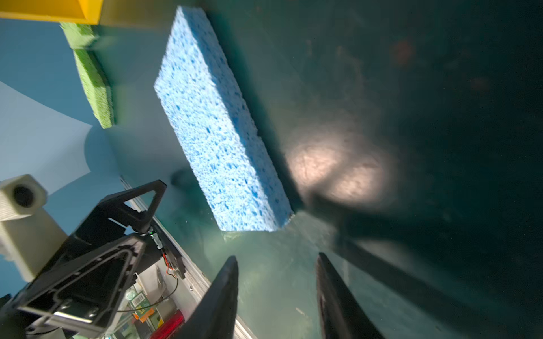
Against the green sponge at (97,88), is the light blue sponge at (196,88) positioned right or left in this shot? right
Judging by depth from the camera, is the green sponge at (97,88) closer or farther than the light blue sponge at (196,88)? farther
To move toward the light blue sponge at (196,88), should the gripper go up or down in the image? up
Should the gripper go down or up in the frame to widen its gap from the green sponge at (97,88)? down
